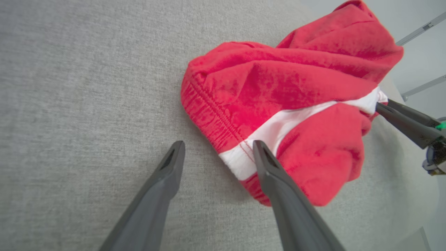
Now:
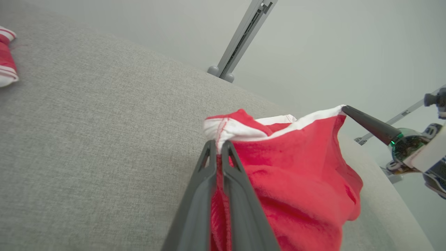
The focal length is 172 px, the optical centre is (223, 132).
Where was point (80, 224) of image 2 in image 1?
[102, 45]
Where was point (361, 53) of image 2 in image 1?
out of view
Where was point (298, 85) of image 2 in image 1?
out of view
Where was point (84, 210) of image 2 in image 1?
[102, 35]
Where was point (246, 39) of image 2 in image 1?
out of view
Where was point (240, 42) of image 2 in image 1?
out of view
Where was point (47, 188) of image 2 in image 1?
[61, 13]
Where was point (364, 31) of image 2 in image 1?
out of view
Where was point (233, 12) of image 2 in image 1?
out of view
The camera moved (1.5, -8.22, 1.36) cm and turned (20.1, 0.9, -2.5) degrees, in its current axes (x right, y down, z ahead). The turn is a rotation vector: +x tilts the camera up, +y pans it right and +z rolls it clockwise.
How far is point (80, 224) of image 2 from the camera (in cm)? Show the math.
In image 1: (102, 45)
Lens distortion: too large to triangulate
Estimated depth ~ 11.0 cm
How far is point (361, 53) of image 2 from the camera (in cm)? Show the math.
In image 1: out of view, so can't triangulate
Estimated depth ~ 65.1 cm
